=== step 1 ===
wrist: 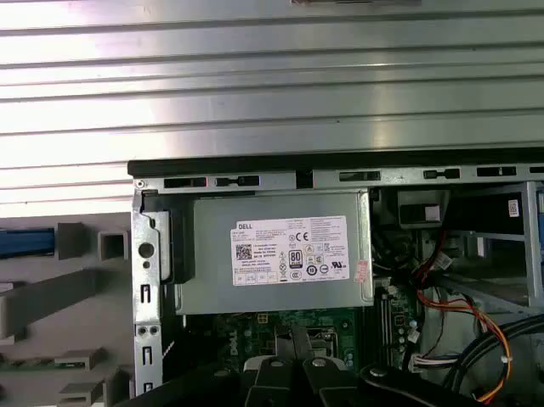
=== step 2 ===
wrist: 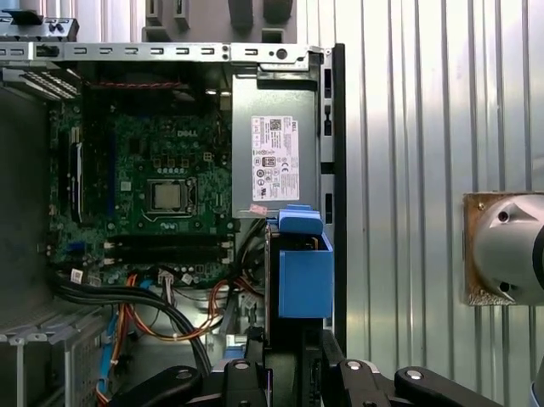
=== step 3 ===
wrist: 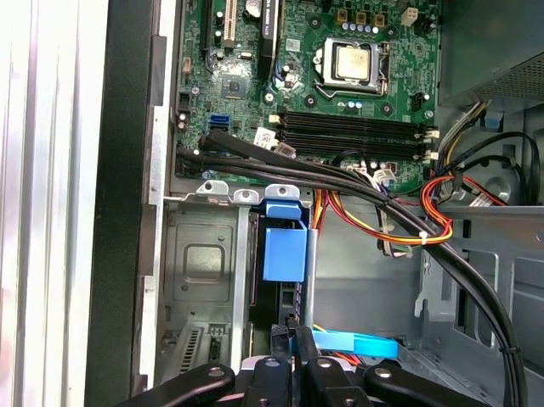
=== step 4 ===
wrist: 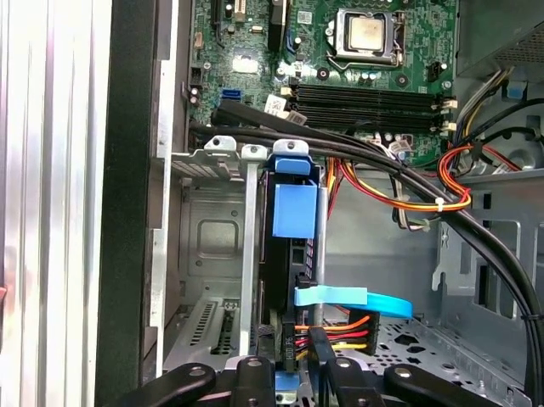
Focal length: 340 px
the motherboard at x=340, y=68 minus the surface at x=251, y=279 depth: 0.14 meters
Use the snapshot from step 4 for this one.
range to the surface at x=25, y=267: 0.31 meters
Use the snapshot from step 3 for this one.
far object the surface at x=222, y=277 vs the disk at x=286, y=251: the surface at x=222, y=277
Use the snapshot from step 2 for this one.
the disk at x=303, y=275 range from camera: 0.12 meters
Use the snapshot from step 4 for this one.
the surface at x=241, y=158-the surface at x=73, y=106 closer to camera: the surface at x=241, y=158
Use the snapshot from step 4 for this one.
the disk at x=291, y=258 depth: 0.17 meters
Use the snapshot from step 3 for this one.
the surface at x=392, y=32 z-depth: 0.32 meters
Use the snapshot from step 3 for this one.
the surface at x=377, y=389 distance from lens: 0.10 meters
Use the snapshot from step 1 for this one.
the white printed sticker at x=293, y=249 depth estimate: 0.22 meters
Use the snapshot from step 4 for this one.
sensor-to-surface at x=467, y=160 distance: 0.31 meters
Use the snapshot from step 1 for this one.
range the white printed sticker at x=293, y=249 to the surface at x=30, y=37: 0.40 meters
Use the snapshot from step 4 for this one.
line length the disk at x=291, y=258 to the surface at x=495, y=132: 0.28 meters
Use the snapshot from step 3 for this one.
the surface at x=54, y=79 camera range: 0.30 meters
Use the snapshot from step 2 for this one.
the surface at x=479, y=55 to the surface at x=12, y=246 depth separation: 0.10 meters
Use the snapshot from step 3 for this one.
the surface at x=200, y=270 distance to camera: 0.31 meters
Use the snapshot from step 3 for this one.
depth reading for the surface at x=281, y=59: 0.31 meters
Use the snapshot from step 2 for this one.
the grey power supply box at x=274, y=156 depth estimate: 0.31 meters
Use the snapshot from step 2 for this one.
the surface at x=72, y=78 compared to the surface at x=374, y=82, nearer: the surface at x=72, y=78
